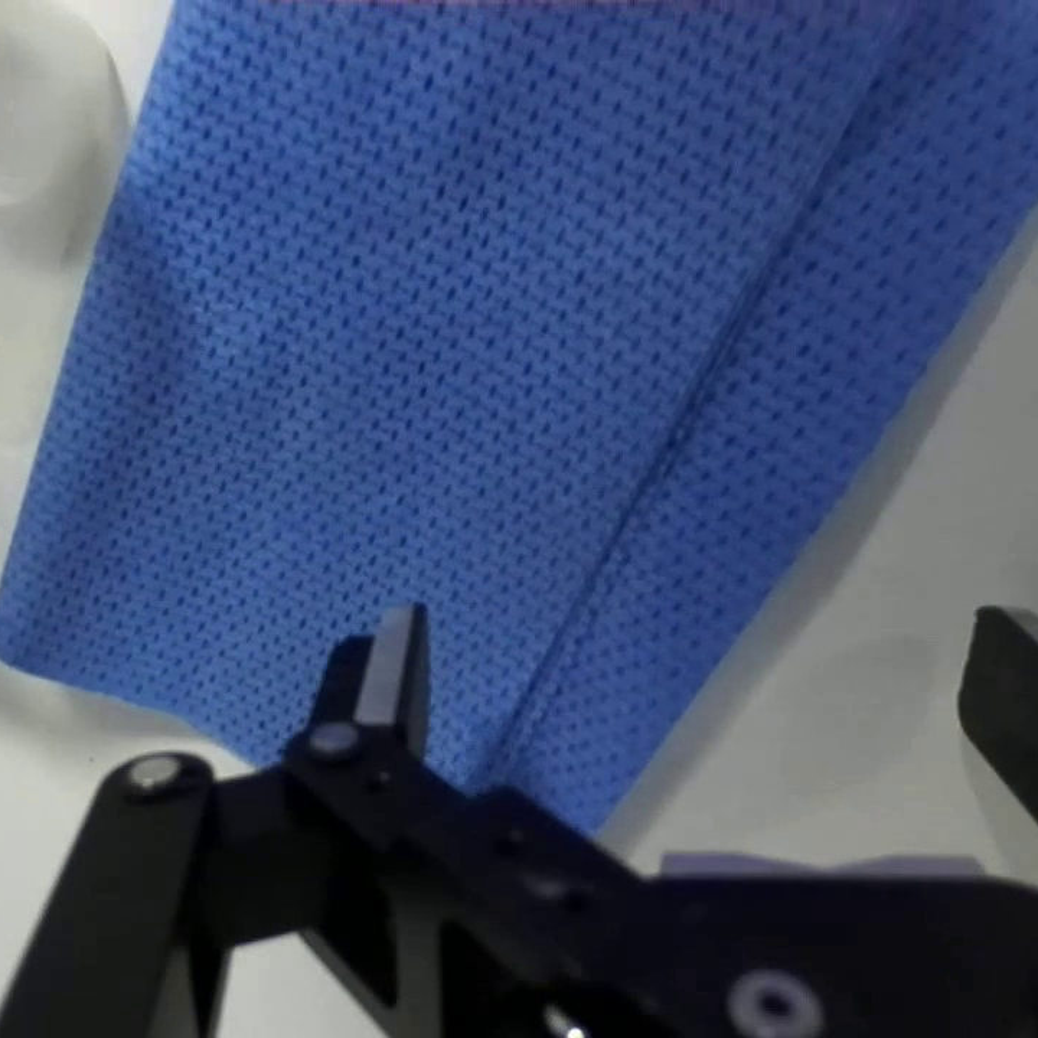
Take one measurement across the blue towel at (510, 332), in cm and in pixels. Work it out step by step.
Physical span ≈ 14.0 cm
Edges: (110, 207), (876, 447)
Span in the image = √((876 - 110)² + (447 - 207)²) = 803 px
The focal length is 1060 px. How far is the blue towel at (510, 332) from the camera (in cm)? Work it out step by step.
Distance from the camera = focal length × physical span / span in the image = 1060 × 14.0 / 803 = 18.5 cm
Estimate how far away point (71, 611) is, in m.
0.221
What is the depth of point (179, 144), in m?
0.184
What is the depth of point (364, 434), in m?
0.193
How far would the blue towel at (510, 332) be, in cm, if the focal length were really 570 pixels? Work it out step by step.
Distance from the camera = focal length × physical span / span in the image = 570 × 14.0 / 803 = 9.9 cm
